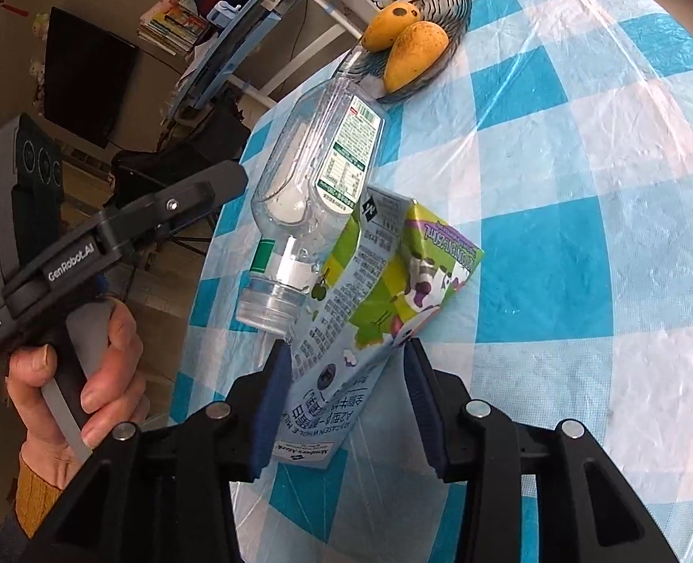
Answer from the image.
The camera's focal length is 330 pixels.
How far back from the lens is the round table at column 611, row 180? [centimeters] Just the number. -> 9.3
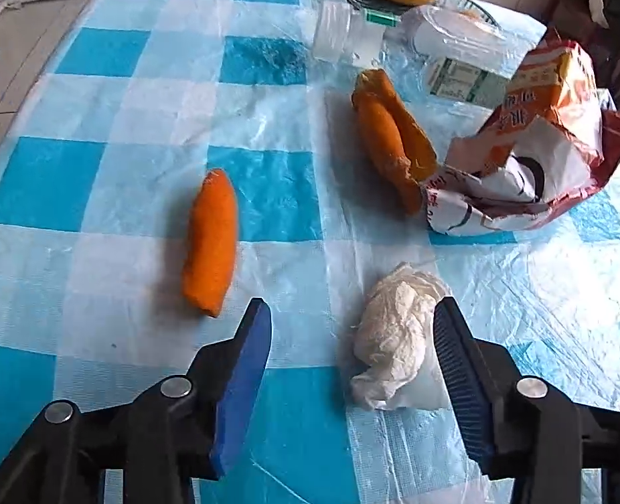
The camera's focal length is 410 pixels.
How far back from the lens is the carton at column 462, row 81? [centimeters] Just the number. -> 22.7
